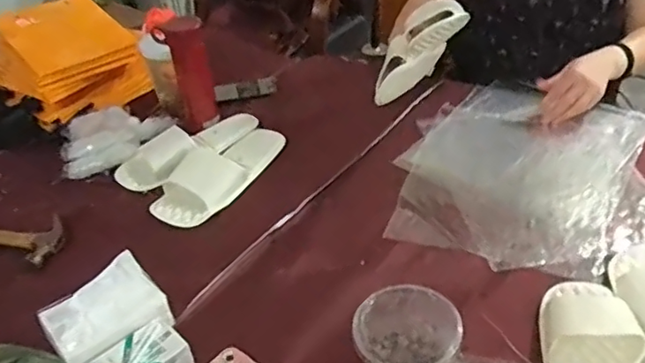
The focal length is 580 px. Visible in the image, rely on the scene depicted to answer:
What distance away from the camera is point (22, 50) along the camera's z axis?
1141 millimetres

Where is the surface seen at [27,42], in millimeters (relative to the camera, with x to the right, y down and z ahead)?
(-577, -270, 1156)

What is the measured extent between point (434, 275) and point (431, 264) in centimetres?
2.3

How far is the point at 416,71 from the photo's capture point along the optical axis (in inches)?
39.37

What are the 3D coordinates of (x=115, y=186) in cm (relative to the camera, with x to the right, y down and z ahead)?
(-35.0, 0.9, 98.5)

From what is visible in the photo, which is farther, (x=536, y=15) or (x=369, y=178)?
(x=536, y=15)

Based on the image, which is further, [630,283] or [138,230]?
[138,230]

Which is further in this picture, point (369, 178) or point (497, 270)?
point (369, 178)

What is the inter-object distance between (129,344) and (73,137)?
0.481 m

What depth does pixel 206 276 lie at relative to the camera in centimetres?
79.0

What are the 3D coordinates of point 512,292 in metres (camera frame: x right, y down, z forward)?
(0.235, 0.138, 0.712)

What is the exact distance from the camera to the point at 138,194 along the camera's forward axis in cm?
96.3

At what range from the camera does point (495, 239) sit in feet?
2.579

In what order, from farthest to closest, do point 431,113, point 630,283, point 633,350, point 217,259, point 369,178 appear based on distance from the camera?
point 431,113 → point 369,178 → point 217,259 → point 630,283 → point 633,350

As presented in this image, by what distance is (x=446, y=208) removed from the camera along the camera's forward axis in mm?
823

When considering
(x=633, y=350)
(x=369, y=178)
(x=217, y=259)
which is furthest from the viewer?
(x=369, y=178)

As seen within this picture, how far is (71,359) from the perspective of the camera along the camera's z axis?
64.1cm

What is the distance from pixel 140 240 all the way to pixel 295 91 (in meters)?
0.443

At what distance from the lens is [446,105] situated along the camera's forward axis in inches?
41.83

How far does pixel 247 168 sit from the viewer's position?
97.7cm

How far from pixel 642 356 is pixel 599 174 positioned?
0.342 meters

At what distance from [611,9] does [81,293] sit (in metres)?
1.023

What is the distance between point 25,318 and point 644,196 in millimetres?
920
